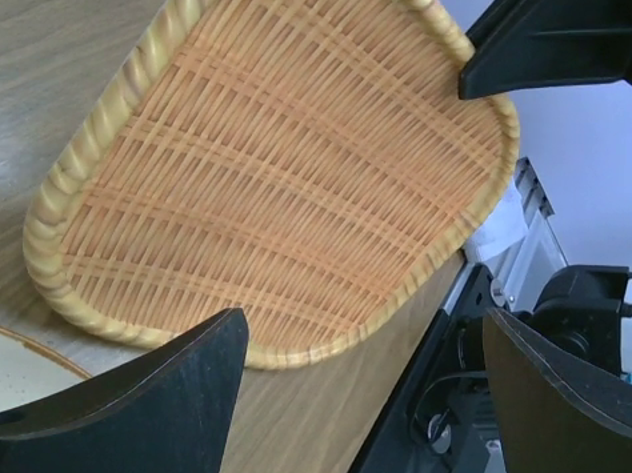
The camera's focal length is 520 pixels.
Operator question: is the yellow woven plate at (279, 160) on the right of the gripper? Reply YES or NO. NO
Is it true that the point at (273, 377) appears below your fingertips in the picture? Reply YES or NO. YES.
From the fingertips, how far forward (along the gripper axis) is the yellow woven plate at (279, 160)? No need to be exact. Looks like 11 cm.
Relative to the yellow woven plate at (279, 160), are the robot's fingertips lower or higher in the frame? The robot's fingertips are lower in the frame.
